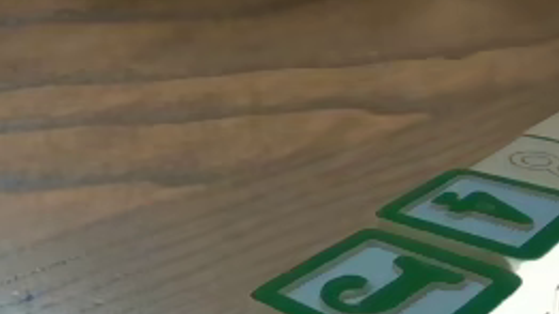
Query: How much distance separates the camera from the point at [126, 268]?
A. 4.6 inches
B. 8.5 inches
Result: B. 8.5 inches
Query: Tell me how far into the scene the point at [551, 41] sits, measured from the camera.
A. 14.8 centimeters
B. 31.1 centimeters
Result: B. 31.1 centimeters
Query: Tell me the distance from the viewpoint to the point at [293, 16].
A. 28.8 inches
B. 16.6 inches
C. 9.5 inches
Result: C. 9.5 inches
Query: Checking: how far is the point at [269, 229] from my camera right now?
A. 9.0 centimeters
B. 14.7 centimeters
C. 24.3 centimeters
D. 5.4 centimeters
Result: C. 24.3 centimeters
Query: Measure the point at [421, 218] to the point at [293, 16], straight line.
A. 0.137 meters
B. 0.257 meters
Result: A. 0.137 meters
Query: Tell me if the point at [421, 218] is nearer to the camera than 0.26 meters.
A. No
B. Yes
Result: B. Yes
